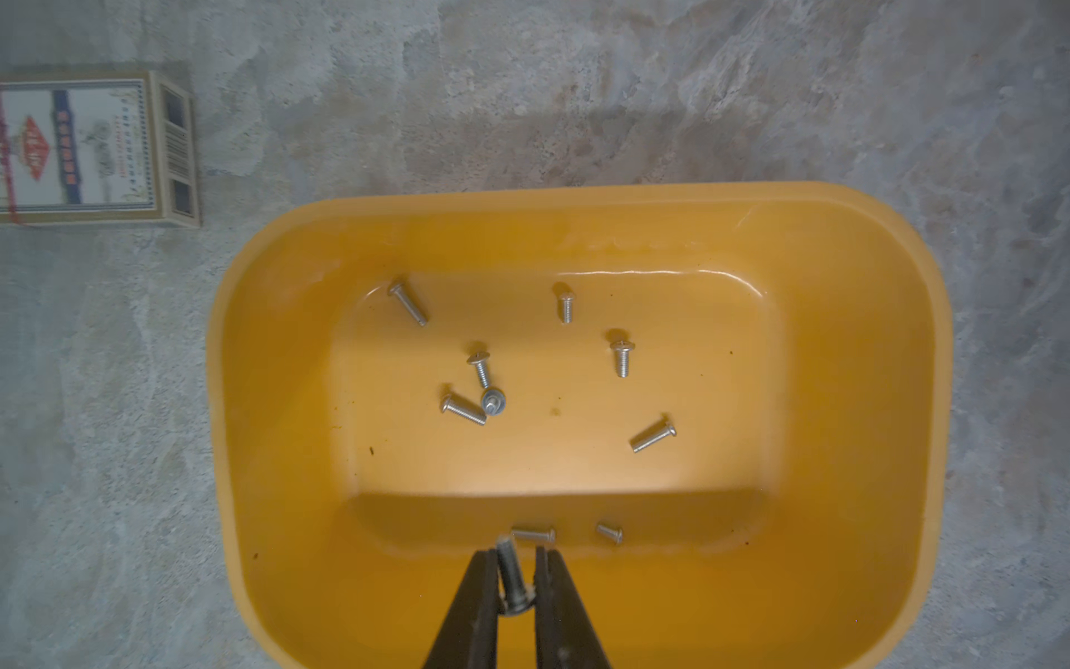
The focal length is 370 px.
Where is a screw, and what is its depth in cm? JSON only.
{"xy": [451, 405], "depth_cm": 18.2}
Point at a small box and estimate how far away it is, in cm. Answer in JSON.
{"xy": [98, 163], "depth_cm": 16.4}
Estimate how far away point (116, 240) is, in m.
0.185
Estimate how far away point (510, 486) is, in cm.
18.8
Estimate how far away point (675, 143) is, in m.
0.175
